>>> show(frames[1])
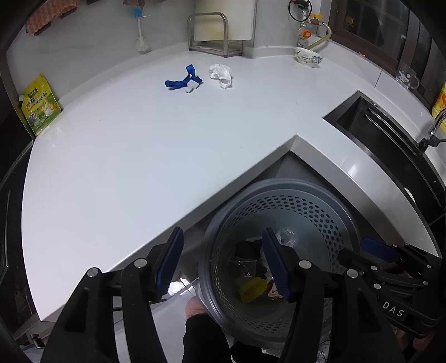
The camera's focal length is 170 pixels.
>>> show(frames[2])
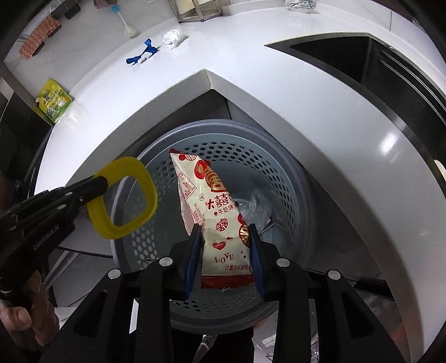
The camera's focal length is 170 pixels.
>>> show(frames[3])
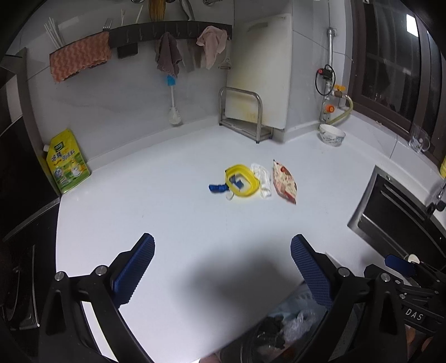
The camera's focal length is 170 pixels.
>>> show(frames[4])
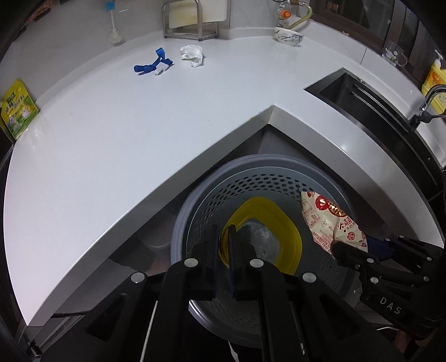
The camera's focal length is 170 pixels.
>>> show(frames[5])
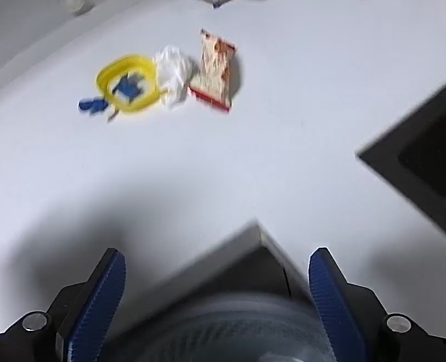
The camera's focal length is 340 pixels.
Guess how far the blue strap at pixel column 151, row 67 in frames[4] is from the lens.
Approximately 251 millimetres
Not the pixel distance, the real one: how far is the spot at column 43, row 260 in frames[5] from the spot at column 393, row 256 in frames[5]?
Approximately 284 millimetres
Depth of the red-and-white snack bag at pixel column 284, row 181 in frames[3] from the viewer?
Approximately 364 millimetres
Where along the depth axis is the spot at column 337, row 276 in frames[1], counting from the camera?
Approximately 68 millimetres
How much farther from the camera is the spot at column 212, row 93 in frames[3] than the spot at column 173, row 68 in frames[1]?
203 millimetres
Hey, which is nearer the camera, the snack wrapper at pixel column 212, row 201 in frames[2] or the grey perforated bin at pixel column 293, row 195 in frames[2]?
The snack wrapper
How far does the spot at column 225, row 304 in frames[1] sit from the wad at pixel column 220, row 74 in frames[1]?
Approximately 412 millimetres
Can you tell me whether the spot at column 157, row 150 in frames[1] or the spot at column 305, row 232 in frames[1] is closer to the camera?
The spot at column 157, row 150 in frames[1]
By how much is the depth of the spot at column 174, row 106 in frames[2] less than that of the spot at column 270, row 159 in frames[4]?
36 millimetres
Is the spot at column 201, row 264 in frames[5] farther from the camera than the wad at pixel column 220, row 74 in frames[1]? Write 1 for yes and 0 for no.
0
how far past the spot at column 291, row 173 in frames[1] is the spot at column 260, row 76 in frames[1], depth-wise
Approximately 52 millimetres
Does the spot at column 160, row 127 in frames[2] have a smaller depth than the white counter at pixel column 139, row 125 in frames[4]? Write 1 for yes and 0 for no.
0
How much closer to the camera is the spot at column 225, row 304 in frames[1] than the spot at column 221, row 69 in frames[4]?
48 millimetres
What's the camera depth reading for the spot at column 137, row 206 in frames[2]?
Approximately 251 millimetres
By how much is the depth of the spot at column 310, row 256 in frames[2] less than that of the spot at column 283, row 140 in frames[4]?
117 millimetres
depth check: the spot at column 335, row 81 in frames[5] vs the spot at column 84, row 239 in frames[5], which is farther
The spot at column 335, row 81 in frames[5]
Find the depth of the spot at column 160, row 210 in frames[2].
Approximately 303 millimetres
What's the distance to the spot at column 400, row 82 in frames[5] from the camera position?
Approximately 296 millimetres
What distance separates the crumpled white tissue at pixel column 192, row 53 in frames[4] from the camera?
Approximately 253 millimetres
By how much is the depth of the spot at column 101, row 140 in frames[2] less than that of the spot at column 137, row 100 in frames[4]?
32 millimetres
